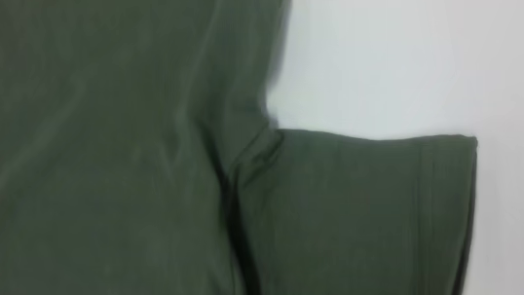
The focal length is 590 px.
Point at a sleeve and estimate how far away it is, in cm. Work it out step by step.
Position in the image: (357, 225)
Edges: (243, 270), (462, 277)
Apparent size = √((462 - 243)² + (277 - 270)²) = 219 px
True size ≈ 7.9 cm
Depth = focal length × true size / apparent size = 590 × 7.9 / 219 = 21.3 cm
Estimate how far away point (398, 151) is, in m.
0.224
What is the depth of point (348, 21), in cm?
25.4
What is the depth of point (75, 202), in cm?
28.0
